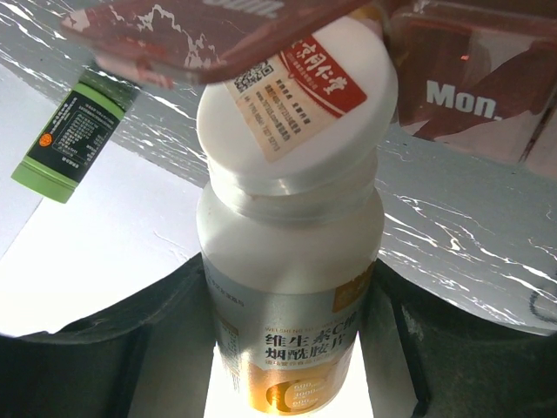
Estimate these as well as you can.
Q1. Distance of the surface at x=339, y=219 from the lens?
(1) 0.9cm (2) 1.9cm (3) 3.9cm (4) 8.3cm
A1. 4

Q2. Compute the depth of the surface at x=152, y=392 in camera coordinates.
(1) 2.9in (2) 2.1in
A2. 1

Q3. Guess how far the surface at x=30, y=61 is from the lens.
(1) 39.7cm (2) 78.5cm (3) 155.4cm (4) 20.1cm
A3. 1

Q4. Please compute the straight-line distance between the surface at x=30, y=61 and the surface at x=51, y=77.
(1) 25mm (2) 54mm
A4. 1

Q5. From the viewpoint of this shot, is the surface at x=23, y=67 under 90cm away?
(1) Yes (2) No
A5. 1

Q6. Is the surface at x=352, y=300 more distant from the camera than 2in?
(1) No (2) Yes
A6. 2

